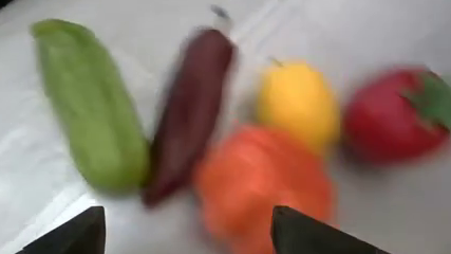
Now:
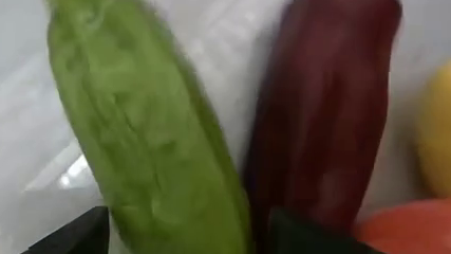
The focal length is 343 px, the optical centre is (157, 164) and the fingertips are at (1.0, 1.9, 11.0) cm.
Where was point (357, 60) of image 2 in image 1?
[216, 73]
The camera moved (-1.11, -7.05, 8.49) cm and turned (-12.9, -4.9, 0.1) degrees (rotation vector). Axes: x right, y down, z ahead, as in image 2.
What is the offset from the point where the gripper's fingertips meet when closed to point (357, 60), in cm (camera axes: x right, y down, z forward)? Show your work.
Match in image 1: (216, 73)
Lens distortion: small
Corrected for the turn = (216, 73) rotated by (12.9, 4.9, -0.1) degrees = (254, -20)
Parallax in x = 254 - 357 = -103 px
Pixels from centre = 254 - 157 = 97 px
Depth = (focal length * move right - pixels from centre * move ahead) / parallax = (343 * (-1.11) - 97 * 8.49) / (-103) = (-380.73 - 823.53) / (-103) = -1204.26 / (-103) = 11.7 cm
Right of the camera = (x - centre x) * depth / focal length = (357 - 157) * 11.7 / 343 = 6.8 cm
Down from the camera = (y - centre y) * depth / focal length = (60 - 164) * 11.7 / 343 = -3.5 cm
Offset = (right, down, depth) - fingertips = (6.8, -3.5, 11.7) - (1.0, 1.9, 11.0) = (5.8, -5.4, 0.7) cm
Between the fingers? no
